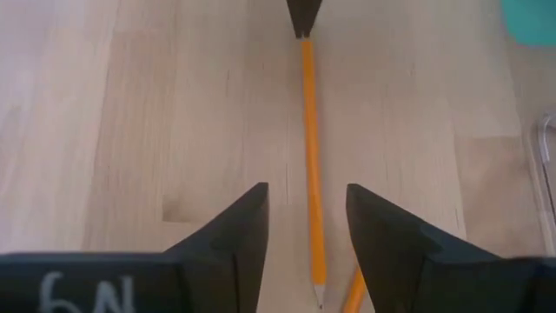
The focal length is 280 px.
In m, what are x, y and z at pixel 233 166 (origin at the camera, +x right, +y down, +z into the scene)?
(-0.027, 0.006, 0.175)

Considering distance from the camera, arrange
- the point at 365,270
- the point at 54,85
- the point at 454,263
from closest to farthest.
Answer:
1. the point at 454,263
2. the point at 365,270
3. the point at 54,85

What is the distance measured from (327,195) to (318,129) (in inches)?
1.66

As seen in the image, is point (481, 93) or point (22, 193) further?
point (481, 93)

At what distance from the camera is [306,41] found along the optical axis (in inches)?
7.73

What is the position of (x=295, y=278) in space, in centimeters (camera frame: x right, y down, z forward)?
(1.1, 7.0, 16.2)

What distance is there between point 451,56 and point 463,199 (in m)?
0.102

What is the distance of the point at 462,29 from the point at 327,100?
4.64 inches

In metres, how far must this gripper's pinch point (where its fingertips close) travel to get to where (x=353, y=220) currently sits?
0.020

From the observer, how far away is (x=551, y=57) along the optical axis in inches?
7.94

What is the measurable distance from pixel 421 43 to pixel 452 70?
2.9 cm

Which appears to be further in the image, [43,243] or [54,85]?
[54,85]

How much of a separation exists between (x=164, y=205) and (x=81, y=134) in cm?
7.1

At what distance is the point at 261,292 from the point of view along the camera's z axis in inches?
6.28

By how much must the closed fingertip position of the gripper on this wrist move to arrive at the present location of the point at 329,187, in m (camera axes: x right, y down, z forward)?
(0.022, 0.000, 0.065)

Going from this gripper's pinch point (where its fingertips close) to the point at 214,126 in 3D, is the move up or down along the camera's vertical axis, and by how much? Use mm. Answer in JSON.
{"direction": "up", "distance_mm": 38}

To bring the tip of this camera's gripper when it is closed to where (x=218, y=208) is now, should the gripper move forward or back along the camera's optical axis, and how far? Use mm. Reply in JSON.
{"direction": "forward", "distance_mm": 60}

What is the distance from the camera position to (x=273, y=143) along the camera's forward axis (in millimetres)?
180

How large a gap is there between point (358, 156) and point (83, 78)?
187 millimetres

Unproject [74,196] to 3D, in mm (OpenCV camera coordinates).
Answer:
(-122, 24, 167)

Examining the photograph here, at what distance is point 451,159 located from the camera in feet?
0.596

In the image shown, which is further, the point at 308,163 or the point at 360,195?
the point at 308,163

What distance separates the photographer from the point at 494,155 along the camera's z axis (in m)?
0.183

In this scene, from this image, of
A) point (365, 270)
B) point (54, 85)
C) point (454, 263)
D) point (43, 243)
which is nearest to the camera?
point (454, 263)

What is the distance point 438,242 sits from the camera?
6.4 centimetres

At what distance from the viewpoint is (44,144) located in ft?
0.570

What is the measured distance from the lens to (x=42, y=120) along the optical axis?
17.7 centimetres
